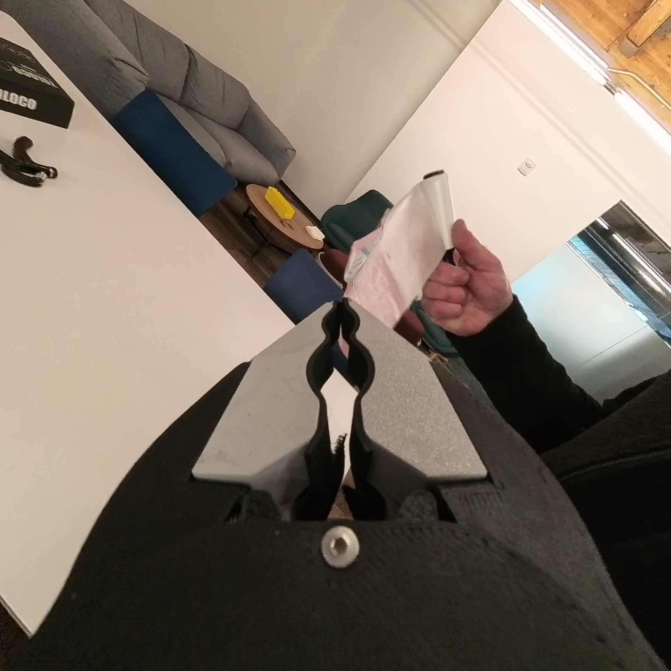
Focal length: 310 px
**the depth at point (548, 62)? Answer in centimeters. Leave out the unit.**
279.4

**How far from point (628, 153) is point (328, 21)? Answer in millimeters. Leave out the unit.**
3531

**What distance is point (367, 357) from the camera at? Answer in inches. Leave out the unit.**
3.8

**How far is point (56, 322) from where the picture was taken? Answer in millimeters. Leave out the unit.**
514

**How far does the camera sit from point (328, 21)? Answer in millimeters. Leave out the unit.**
3598

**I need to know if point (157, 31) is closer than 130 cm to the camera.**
no

